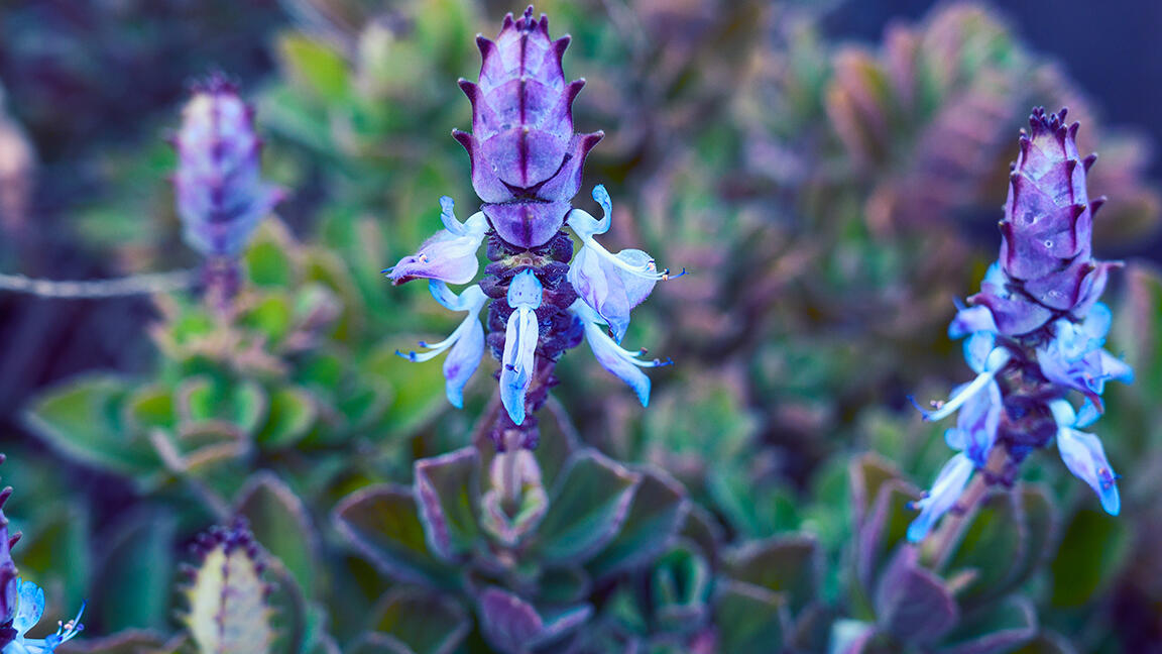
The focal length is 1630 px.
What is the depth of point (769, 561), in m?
0.371
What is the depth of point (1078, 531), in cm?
39.3
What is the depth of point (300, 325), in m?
0.389
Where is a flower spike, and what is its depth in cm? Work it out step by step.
Position in the image: (527, 237)
Opposite edges: (524, 16), (535, 442)
Size in pixels = sqrt((535 - 524)**2 + (442 - 16)**2) = 426 px
Actual size ~ 6.9 cm
Depth = focal length * actual size / size in pixels = 1630 * 6.9 / 426 = 26.4 cm
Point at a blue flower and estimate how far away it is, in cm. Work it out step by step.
Position in the image: (609, 269)
Opposite edges: (593, 188), (627, 327)
Size in pixels = sqrt((627 - 593)**2 + (327 - 188)**2) = 143 px
Actual size ~ 2.3 cm
Depth = focal length * actual size / size in pixels = 1630 * 2.3 / 143 = 26.2 cm
